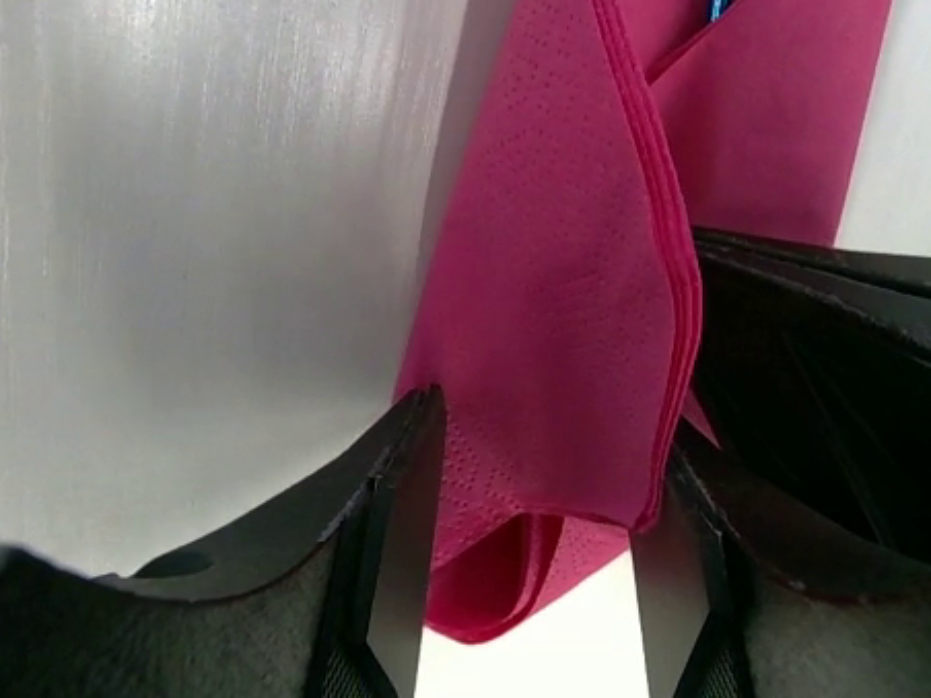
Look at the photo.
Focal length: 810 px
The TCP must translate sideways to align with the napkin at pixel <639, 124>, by 17 mm to the right.
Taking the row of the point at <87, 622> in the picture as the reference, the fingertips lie above it.
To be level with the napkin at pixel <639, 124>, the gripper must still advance 17 mm.
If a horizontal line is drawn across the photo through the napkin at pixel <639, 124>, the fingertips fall below it.
